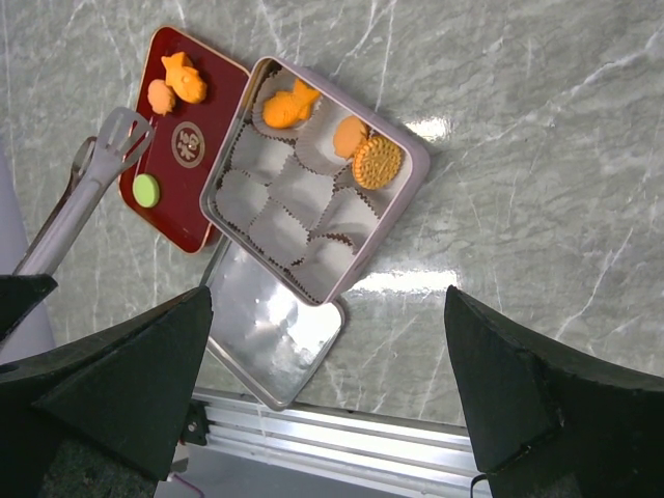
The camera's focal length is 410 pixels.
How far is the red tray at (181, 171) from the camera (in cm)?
51.3
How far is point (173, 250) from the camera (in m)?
0.558
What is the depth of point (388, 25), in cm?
37.0
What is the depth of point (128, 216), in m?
0.587
